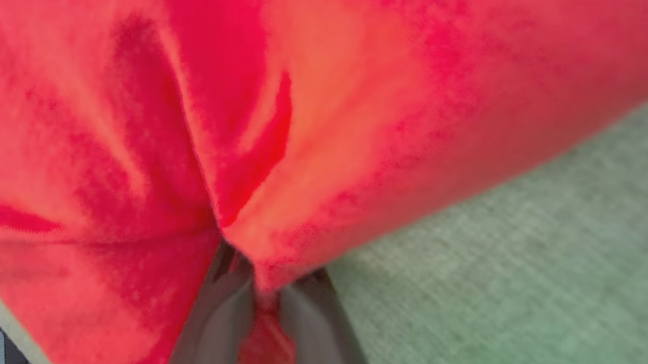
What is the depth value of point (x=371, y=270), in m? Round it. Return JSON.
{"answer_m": 0.08}

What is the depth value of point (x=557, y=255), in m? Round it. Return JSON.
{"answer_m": 0.07}

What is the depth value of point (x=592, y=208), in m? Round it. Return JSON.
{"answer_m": 0.07}

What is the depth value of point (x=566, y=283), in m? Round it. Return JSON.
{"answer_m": 0.07}

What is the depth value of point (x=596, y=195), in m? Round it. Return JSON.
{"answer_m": 0.07}

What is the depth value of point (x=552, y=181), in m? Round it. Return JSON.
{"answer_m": 0.07}

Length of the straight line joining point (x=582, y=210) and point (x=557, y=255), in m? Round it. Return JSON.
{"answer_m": 0.01}

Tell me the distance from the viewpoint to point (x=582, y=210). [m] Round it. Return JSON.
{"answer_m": 0.07}

